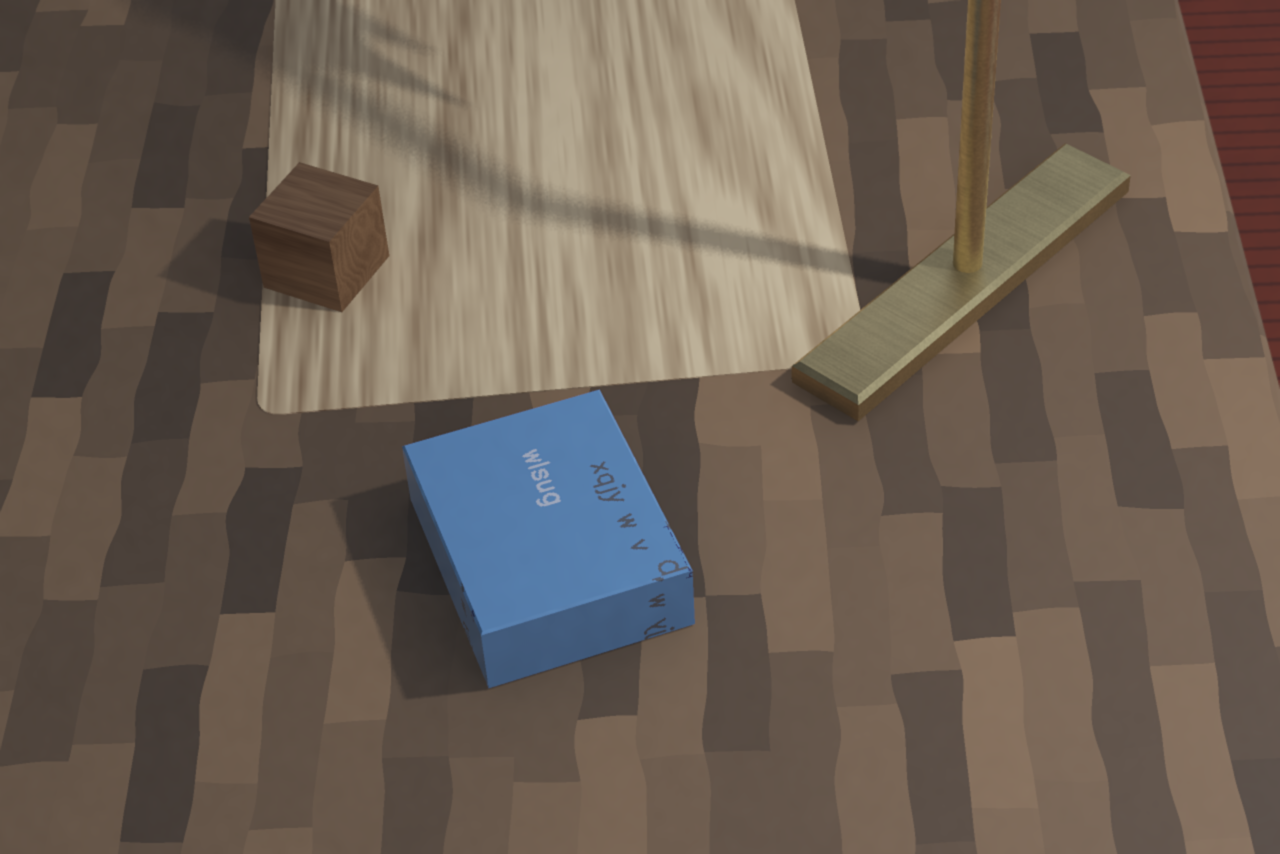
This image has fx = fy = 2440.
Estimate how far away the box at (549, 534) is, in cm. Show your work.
Physical size ≈ 7.3 cm
Edges: (440, 569), (656, 501)
Apparent size = sqrt((656 - 440)^2 + (569 - 501)^2) = 226 px
Depth = focal length * physical size / apparent size = 2440 * 7.3 / 226 = 78.8 cm
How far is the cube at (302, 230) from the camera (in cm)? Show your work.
Physical size ≈ 5.5 cm
Edges: (251, 214), (387, 257)
Apparent size = sqrt((387 - 251)^2 + (257 - 214)^2) = 143 px
Depth = focal length * physical size / apparent size = 2440 * 5.5 / 143 = 93.8 cm
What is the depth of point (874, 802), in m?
0.729
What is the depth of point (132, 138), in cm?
97.3
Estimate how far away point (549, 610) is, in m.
0.752
